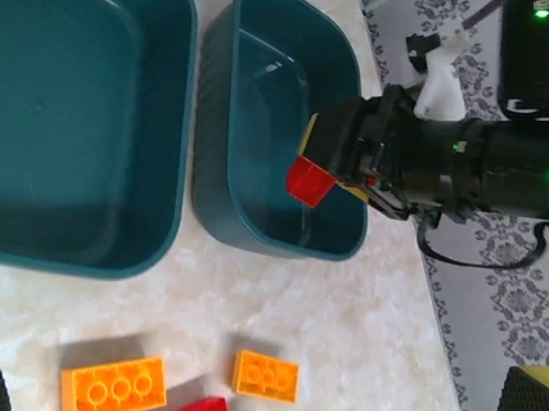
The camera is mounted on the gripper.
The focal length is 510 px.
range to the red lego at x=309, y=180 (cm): 40.1
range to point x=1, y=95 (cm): 32.2
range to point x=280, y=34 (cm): 50.7
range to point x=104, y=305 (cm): 34.3
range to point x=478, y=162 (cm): 30.0
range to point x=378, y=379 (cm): 53.6
